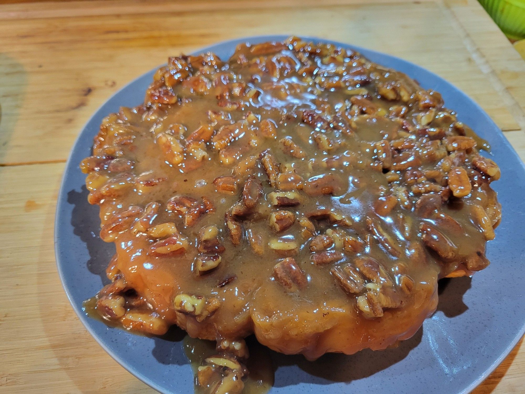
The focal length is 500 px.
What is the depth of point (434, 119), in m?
0.34
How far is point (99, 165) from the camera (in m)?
0.31
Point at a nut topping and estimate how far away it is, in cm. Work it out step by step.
Pixel: (289, 275)
Edges: (277, 262), (303, 288)
Size in the image = sqrt((303 - 277)^2 + (288 - 262)^2) = 37 px
Actual size ≈ 1.8 cm
Distance = focal length * actual size / size in the image = 500 * 1.8 / 37 = 24.3 cm
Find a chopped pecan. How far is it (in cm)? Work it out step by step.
Pixel: (196, 306)
Edges: (173, 303), (218, 308)
Size in the image = sqrt((218 - 173)^2 + (308 - 303)^2) = 45 px
Actual size ≈ 2.3 cm
Distance = focal length * actual size / size in the image = 500 * 2.3 / 45 = 25.6 cm
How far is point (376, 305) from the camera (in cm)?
24.4
